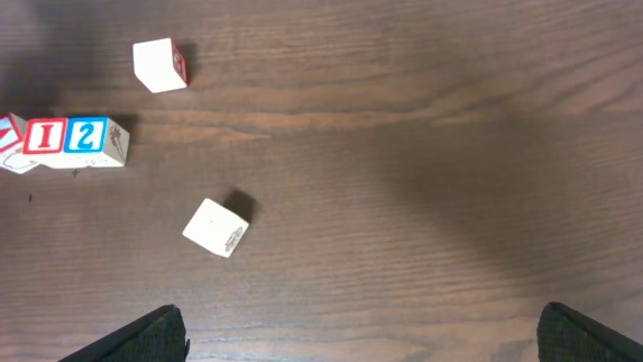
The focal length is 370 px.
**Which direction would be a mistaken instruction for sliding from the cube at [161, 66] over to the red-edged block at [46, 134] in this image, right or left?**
Right.

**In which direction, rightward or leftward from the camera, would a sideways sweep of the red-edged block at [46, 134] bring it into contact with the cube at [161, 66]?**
Rightward.

